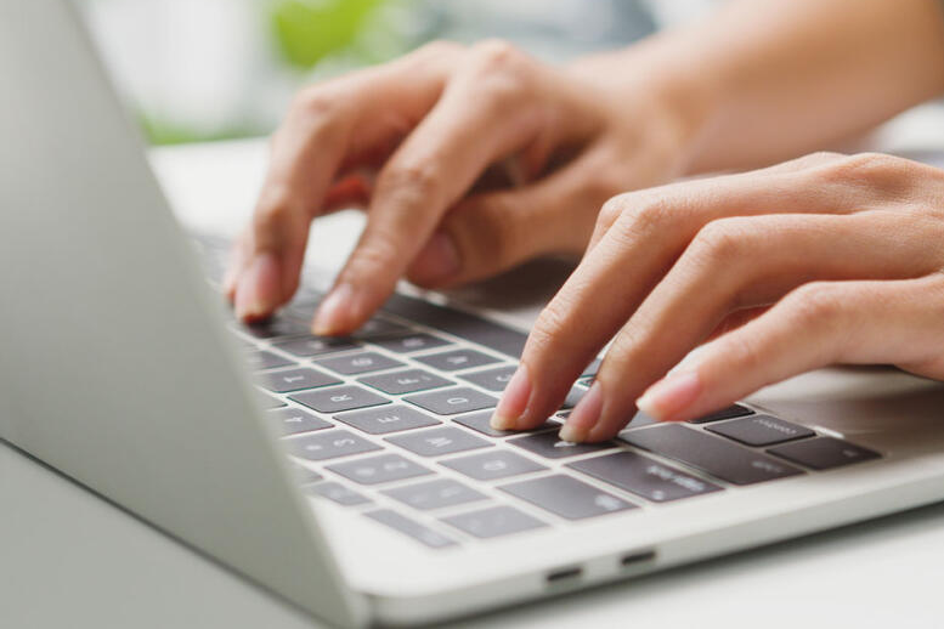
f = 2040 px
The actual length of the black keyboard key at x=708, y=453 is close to 4 centimeters.
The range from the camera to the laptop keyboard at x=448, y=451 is 44 centimeters.
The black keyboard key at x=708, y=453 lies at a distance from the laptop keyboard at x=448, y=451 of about 6 centimeters.
